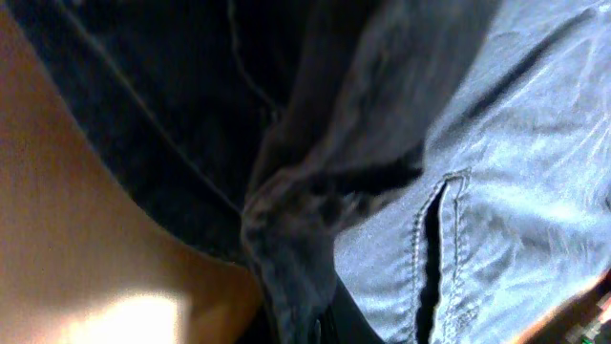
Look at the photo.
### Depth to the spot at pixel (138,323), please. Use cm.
8.5 centimetres

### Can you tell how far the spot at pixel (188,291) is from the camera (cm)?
9.0 centimetres

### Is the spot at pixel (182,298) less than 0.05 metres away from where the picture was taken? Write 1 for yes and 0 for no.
0

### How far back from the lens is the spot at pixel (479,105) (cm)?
14.8 centimetres

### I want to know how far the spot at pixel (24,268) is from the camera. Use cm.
6.5 centimetres

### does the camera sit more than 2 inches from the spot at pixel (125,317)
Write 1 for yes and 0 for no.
1

